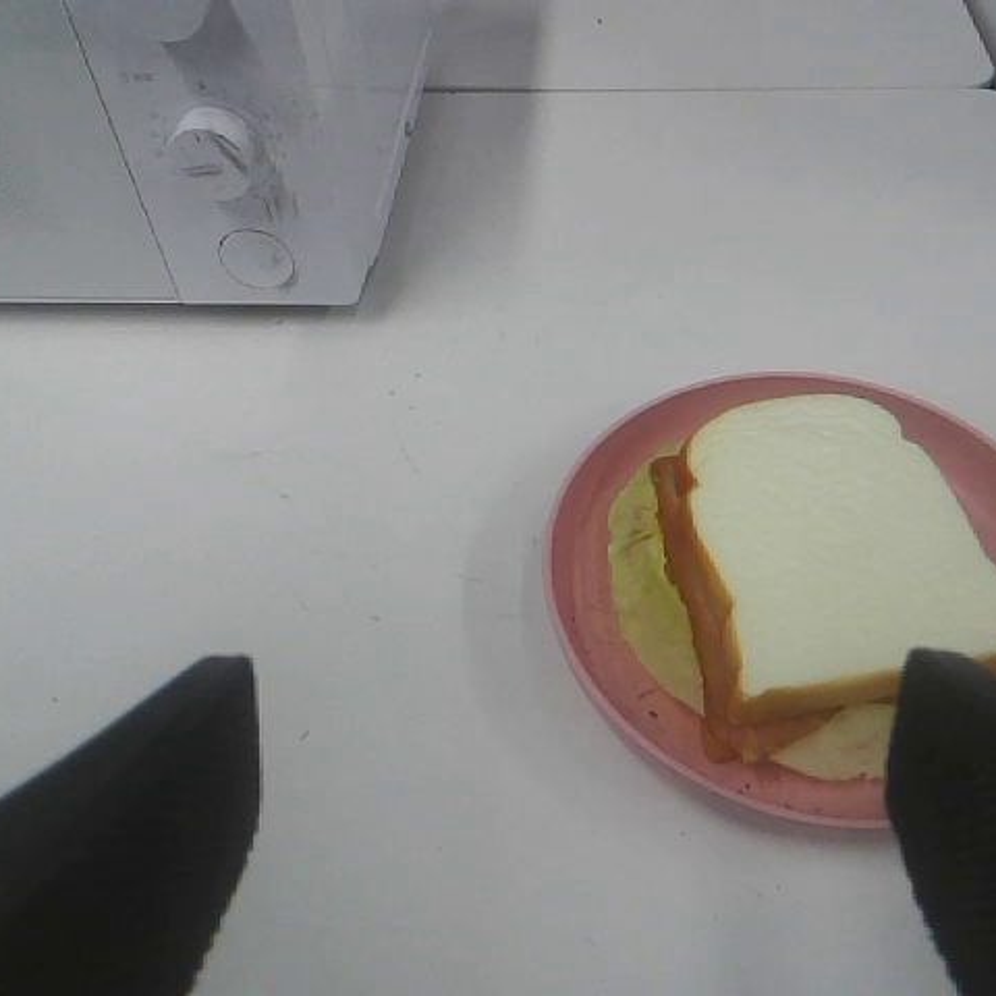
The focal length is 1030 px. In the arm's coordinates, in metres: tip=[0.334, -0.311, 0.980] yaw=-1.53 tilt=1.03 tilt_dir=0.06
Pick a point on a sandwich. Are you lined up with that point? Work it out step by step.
Sandwich: pixel (843, 540)
Where the gripper would land, going straight down: below the picture
Error right in the picture: about 0.100 m
Error up in the picture: about 0.164 m
Picture right, in the arm's axes = (cos(yaw), sin(yaw)) = (cos(-1.53), sin(-1.53)) = (0.041, -0.999)
Picture up, in the arm's axes = (-sin(yaw), cos(yaw)) = (0.999, 0.041)
Move = error right * picture right + error up * picture up = 0.100 * (0.041, -0.999) + 0.164 * (0.999, 0.041) = (0.168, -0.093) m
Goal = tip + move = (0.334, -0.311) + (0.168, -0.093) = (0.502, -0.404) m
Length of the move = sqrt(0.168^2 + (-0.093)^2) = 0.192 m
Lined up (within 0.02 m)? 0.192 >= 0.02, so no
